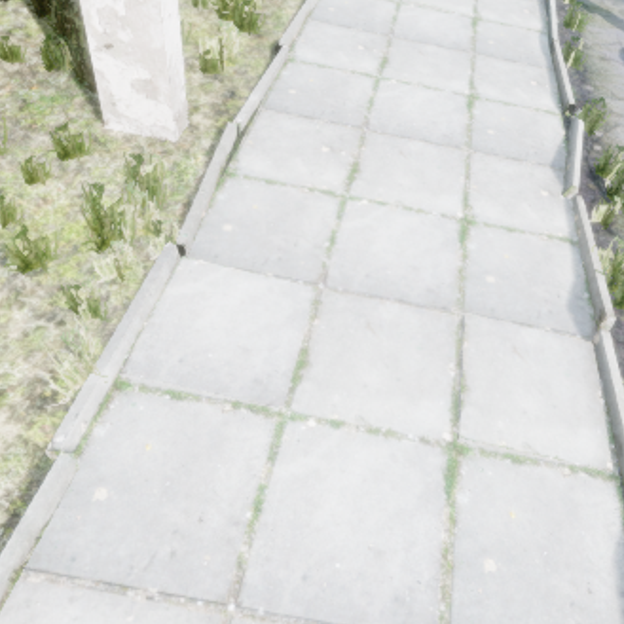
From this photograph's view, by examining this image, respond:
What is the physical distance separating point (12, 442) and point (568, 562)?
9.73 feet

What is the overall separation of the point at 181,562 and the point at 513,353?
7.45 ft

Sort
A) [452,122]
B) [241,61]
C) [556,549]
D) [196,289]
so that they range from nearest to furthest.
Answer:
1. [556,549]
2. [196,289]
3. [452,122]
4. [241,61]

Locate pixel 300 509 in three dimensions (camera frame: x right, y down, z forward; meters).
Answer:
(-0.03, 1.00, 3.36)

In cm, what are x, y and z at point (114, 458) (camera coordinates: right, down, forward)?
(-100, 73, 351)

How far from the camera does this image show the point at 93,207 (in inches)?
169

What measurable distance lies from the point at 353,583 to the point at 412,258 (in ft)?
7.37

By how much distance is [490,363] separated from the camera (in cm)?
391

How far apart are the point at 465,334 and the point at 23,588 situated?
2681 mm

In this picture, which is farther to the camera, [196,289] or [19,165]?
[19,165]

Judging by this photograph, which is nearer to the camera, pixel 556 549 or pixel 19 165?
pixel 556 549

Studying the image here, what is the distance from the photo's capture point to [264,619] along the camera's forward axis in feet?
10.0

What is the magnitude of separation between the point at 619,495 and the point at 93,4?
188 inches

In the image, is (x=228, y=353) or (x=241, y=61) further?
(x=241, y=61)

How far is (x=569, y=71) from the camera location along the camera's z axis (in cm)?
657

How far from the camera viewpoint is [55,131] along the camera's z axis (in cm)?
473

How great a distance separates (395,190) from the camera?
4.99 m

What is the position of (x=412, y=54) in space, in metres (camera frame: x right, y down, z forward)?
(1.15, -2.95, 6.50)

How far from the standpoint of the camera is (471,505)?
3.39m

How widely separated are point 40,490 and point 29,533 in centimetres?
19

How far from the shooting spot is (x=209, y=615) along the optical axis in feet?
10.1

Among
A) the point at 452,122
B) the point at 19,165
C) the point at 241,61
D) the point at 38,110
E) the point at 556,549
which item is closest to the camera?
the point at 556,549

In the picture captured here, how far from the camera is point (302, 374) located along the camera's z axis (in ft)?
12.7
